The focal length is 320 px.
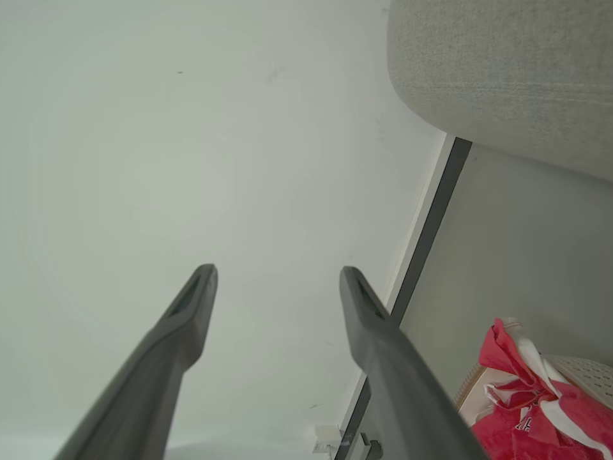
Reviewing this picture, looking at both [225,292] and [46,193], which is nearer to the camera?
[46,193]

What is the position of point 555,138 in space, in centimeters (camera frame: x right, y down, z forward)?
(16.2, -5.9, 21.6)

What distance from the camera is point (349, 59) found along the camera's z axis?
0.593m

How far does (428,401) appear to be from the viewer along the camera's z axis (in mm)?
63

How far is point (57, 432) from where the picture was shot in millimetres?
831

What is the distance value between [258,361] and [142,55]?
762 millimetres

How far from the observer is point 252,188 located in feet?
2.142

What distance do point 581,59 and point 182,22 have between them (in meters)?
0.552

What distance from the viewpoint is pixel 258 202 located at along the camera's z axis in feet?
2.189

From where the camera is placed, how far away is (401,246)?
784mm

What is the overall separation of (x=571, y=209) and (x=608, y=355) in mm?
212

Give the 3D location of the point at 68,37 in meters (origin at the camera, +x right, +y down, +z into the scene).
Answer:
(-0.387, -0.316, 0.487)

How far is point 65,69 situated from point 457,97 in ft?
1.965

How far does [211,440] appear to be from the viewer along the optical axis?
966mm

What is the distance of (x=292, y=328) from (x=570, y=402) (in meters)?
0.626

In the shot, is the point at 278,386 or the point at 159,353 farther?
the point at 278,386

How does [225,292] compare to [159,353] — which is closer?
[159,353]

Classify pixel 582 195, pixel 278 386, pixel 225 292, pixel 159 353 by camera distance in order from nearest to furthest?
1. pixel 159 353
2. pixel 582 195
3. pixel 225 292
4. pixel 278 386

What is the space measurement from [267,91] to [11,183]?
20.40 inches

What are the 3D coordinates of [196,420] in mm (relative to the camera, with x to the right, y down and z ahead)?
(-349, 600, 912)

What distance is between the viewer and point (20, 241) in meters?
0.592

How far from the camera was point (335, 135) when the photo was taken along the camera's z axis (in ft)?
2.110

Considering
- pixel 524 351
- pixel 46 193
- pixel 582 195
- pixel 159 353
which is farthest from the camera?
pixel 46 193
